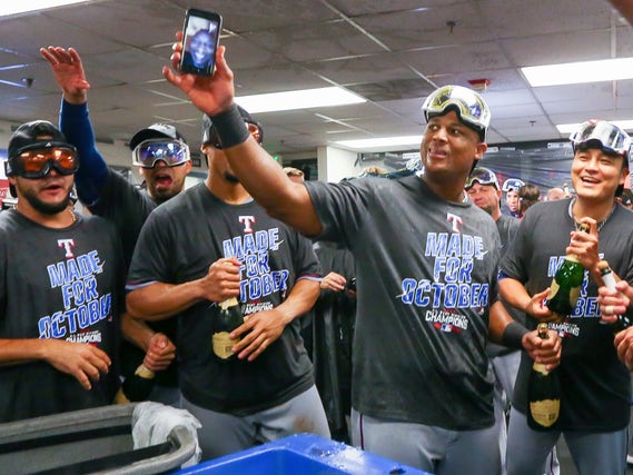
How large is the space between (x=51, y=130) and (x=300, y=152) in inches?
545

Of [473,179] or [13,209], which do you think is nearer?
[13,209]

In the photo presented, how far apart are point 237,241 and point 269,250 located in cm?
17

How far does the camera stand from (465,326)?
7.48ft

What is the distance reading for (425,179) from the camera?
2.41 m

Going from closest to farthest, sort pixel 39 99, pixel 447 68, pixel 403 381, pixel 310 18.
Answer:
pixel 403 381 → pixel 310 18 → pixel 447 68 → pixel 39 99

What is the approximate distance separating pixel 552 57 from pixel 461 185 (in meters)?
6.19

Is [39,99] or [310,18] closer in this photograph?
[310,18]

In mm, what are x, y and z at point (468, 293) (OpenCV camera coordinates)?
(603, 220, 2312)

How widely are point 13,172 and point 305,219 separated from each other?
4.59ft

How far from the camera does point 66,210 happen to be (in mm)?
2656

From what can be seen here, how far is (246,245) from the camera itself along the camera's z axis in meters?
2.66

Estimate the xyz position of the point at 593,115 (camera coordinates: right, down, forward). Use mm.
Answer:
(5512, -2435, 11612)

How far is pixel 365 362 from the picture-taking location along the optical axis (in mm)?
2274

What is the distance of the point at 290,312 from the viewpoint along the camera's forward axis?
270 cm

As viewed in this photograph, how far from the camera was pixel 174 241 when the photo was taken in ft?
8.59

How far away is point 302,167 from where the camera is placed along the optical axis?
16.3 meters

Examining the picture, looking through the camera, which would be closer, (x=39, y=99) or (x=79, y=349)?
(x=79, y=349)

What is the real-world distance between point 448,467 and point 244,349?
95 cm

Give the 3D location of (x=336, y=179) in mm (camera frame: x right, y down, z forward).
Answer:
(558, -1609, 16278)

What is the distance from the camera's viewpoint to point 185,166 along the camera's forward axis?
11.6 ft

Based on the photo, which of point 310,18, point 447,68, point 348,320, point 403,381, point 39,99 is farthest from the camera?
point 39,99

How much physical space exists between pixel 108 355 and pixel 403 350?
1.33m
